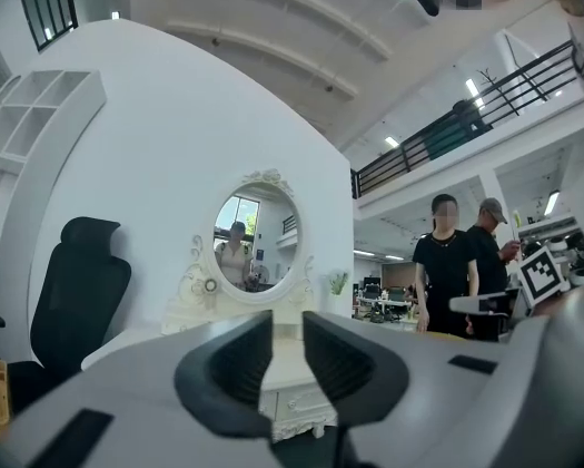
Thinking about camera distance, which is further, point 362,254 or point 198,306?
point 362,254

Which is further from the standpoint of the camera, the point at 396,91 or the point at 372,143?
the point at 372,143

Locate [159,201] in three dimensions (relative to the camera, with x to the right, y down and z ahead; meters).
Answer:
(-0.634, -0.153, 0.670)

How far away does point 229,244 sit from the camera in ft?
2.602

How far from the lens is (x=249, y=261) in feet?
2.711

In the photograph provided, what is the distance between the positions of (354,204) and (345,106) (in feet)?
11.175

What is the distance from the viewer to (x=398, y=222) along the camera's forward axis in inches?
135.97

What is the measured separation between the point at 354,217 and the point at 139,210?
341.3 cm

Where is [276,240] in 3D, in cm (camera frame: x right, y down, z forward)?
(-8.5, 3.4, 91.5)

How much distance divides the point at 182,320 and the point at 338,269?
88.2cm

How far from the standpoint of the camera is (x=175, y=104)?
2.522 ft

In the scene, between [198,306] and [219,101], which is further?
[219,101]

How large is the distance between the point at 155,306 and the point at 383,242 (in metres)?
5.294

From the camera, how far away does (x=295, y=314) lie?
82.0 cm

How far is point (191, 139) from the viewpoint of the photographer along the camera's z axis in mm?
782

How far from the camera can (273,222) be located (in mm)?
929

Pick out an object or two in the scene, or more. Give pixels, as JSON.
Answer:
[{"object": "drawer", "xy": [302, 402]}]

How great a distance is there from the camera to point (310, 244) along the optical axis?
0.956m
